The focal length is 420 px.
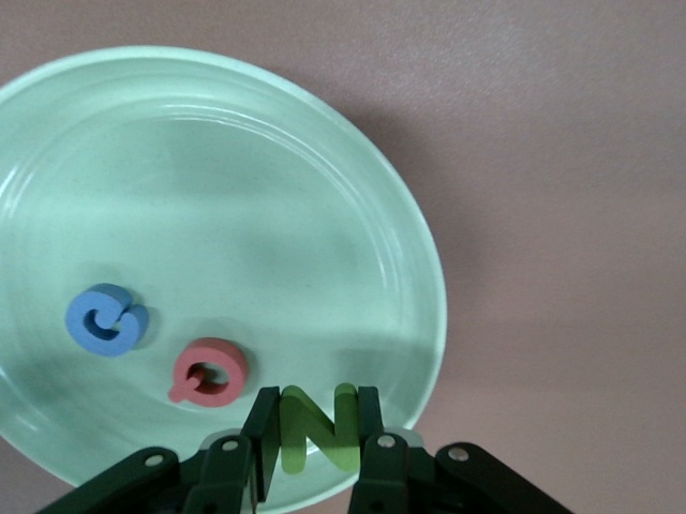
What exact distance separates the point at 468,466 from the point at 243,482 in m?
0.055

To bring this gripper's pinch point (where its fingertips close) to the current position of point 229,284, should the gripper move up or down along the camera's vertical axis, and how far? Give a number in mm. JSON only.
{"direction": "up", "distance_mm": 49}

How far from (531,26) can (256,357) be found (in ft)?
0.559

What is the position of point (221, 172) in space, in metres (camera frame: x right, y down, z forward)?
(-0.048, -0.033, 0.160)

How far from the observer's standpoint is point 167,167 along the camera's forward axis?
16.0 cm

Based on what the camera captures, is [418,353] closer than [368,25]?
No

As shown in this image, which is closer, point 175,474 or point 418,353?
point 175,474

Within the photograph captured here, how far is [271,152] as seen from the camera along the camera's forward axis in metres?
0.156

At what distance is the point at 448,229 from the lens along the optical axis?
0.170 metres

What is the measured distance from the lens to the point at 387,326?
0.579ft

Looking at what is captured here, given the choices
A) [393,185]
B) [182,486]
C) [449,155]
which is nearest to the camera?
[182,486]

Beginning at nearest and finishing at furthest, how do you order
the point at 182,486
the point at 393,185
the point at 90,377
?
the point at 182,486
the point at 393,185
the point at 90,377

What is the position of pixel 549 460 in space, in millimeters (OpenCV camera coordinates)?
(103, 103, 208)

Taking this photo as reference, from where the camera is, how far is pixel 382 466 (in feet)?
0.344

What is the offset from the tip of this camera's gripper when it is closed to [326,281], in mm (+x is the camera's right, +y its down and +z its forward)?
(3, -50, 10)

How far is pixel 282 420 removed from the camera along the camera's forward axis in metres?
0.145

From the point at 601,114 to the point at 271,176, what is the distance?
0.418ft

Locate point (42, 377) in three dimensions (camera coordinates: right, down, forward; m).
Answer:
(-0.135, 0.053, 0.183)

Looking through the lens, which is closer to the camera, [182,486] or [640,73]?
[182,486]

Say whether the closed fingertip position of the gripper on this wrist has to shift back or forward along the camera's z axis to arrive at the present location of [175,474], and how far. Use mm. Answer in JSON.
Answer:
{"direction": "back", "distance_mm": 55}

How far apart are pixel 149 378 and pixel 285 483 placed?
0.261 feet

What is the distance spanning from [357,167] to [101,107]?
9.4 centimetres

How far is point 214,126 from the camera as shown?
0.153 m

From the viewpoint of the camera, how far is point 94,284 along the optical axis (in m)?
0.176

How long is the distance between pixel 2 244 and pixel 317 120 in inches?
5.40

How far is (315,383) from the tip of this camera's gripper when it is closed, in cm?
2.6

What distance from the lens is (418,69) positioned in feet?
0.496
